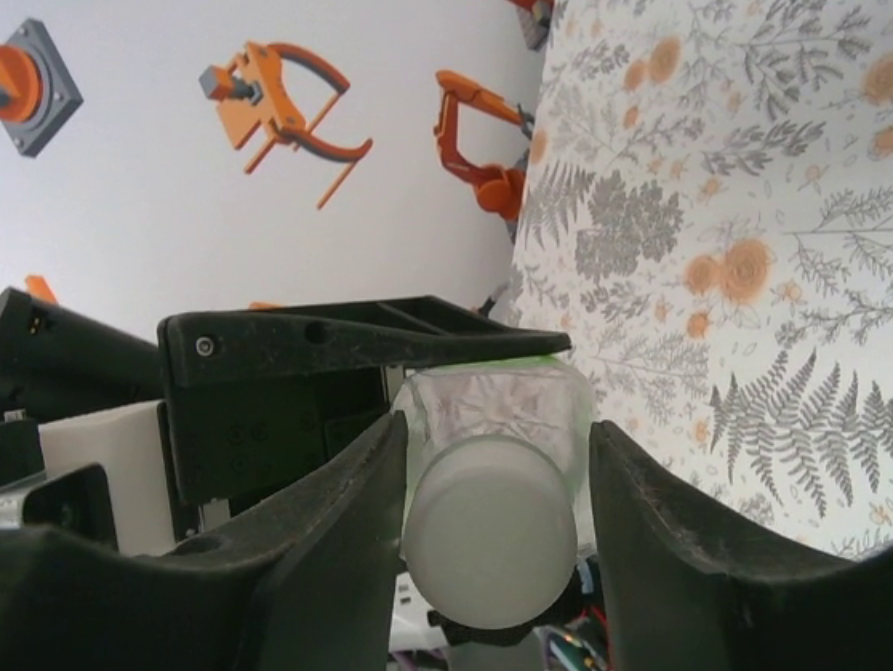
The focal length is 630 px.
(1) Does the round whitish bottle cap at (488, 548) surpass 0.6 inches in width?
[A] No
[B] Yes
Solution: B
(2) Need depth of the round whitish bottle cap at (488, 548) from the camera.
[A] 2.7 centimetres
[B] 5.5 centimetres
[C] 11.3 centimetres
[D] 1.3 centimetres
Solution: C
